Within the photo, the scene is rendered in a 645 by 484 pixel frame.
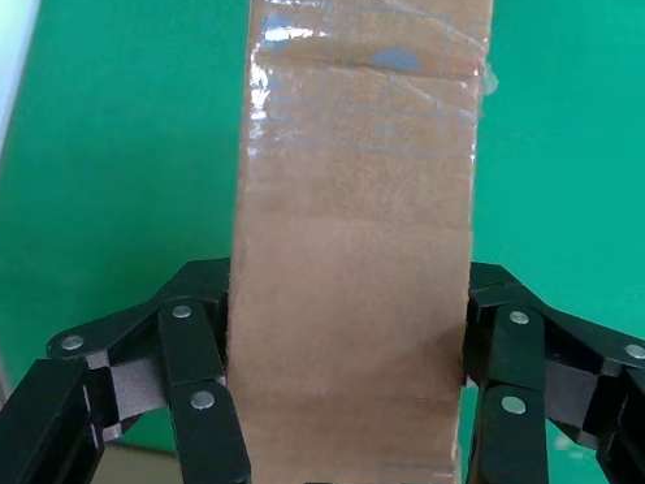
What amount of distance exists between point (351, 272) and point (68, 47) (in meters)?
0.35

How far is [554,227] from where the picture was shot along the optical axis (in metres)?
0.39

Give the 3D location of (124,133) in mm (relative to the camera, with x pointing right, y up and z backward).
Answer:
(-137, 75, -385)

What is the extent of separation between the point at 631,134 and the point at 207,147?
0.948 ft

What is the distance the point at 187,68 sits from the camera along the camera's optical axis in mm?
385

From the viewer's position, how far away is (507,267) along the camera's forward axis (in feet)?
1.27

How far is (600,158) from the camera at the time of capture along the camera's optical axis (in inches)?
15.30

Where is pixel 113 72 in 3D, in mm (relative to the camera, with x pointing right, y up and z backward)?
(-145, 118, -386)

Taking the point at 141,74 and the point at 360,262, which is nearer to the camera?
the point at 360,262

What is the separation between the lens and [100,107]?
0.39 m

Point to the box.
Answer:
(360,168)

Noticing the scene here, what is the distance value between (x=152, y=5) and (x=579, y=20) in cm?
29.6

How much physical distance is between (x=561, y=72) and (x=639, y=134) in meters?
0.07

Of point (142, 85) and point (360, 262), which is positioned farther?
point (142, 85)

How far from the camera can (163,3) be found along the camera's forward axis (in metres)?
0.39

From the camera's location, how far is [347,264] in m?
0.12

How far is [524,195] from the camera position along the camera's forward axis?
38.9 centimetres

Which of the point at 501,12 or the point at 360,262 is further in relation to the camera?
the point at 501,12
